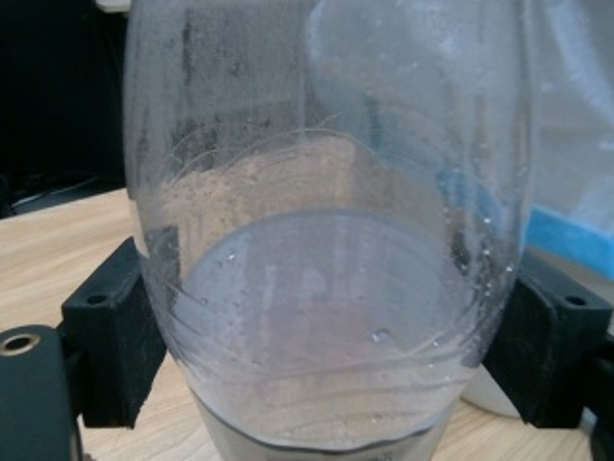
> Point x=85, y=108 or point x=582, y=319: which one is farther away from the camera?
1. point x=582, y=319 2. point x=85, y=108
2. point x=85, y=108
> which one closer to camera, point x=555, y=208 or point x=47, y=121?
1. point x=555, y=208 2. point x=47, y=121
1. point x=555, y=208
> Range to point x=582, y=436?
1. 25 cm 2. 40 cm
1. 25 cm
